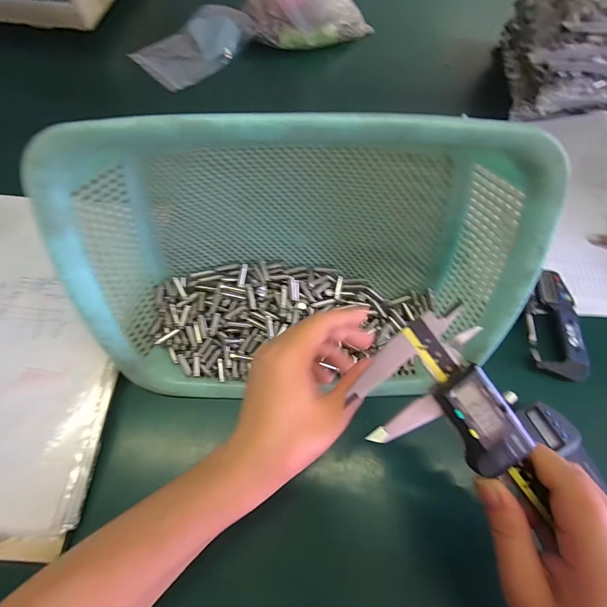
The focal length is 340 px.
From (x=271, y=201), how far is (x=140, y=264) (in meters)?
0.119

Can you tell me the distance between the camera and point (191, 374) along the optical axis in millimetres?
305

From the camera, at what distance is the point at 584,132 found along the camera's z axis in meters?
0.433

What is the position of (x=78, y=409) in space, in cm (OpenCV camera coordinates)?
(-18.4, 8.7, 27.9)

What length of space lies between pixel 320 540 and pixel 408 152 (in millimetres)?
356

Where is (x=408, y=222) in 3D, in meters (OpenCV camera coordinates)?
(0.082, -0.064, 0.268)

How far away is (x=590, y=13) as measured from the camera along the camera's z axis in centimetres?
37.1

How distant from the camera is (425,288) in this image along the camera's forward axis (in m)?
0.315

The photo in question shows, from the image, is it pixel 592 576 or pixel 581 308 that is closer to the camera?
pixel 592 576

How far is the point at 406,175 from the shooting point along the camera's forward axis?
0.248 metres

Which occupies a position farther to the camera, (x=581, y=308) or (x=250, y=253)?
(x=581, y=308)

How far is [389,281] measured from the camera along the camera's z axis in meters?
0.308

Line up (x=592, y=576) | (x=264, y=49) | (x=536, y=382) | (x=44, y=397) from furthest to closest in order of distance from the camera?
(x=264, y=49), (x=536, y=382), (x=44, y=397), (x=592, y=576)

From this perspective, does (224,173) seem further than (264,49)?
No

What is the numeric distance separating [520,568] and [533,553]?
1.0cm

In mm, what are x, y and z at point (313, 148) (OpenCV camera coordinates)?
(7, -109, 241)

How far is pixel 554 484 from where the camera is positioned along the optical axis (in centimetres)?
18.0

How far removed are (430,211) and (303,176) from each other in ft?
0.332

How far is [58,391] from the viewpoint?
0.286m

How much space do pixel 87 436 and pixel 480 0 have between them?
771mm

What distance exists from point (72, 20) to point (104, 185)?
516 mm

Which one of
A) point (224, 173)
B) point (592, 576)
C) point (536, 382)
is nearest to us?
point (592, 576)

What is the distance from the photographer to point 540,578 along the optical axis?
175 mm
